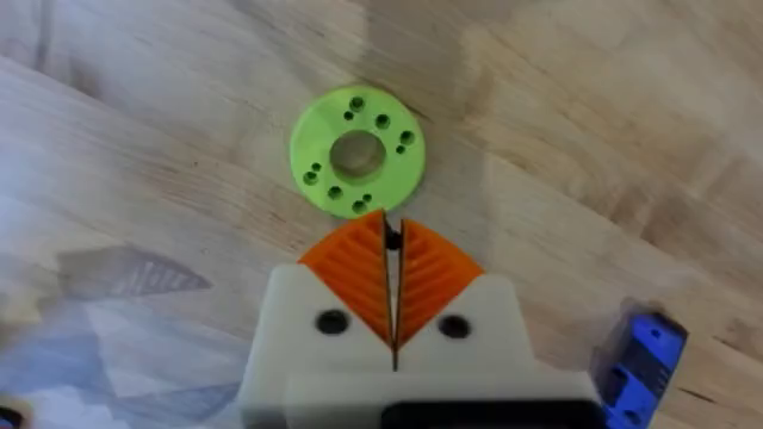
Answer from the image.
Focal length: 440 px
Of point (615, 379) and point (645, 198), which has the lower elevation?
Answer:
point (645, 198)
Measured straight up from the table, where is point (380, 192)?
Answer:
1.9 centimeters
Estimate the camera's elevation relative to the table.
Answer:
29.2 centimeters
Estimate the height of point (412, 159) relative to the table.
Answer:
1.9 centimeters
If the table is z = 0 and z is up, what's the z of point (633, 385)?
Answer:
3.3 centimeters
